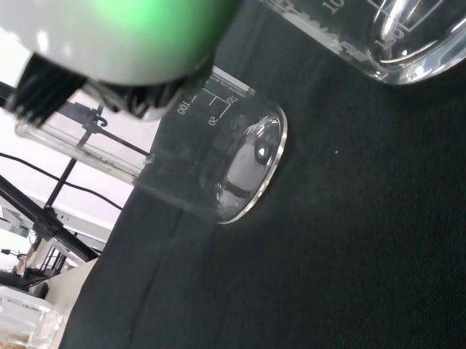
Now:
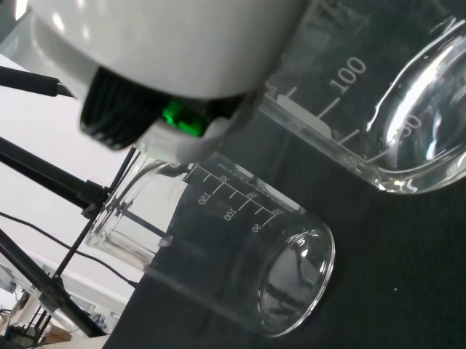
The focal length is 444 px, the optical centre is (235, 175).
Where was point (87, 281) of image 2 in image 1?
[95, 220]
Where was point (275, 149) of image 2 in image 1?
[243, 50]
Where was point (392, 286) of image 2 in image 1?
[334, 150]
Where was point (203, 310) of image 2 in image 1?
[174, 215]
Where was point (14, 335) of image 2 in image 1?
[33, 276]
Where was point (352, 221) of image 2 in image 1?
[305, 99]
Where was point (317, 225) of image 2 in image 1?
[270, 108]
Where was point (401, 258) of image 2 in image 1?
[344, 122]
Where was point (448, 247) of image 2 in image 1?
[387, 99]
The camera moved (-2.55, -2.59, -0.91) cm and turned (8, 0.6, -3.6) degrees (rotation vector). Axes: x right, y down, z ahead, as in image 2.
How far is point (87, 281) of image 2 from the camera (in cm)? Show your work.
Match in image 1: (95, 220)
Lens distortion: small
With the camera's turn undone = (95, 220) rotated by (-8, -0.6, 3.6) degrees = (82, 275)
Shift in y = 275 − 281 = -6 px, too small to triangulate
Depth by eye ≈ 202.2 cm
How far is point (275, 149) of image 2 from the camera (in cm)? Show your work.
Match in image 1: (243, 50)
Lens distortion: small
With the camera's turn undone = (243, 50) rotated by (-8, -0.6, 3.6) degrees = (244, 115)
Shift in y = 115 − 149 = -34 px
Pixels from centre = 115 − 175 = -60 px
Depth = (focal length × move down − pixels from centre × move ahead) / shift = (444 × (-2.59) − (-60) × (-0.91)) / (-34) = (-1149.96 − 54.6) / (-34) = -1204.56 / (-34) = 35.4 cm
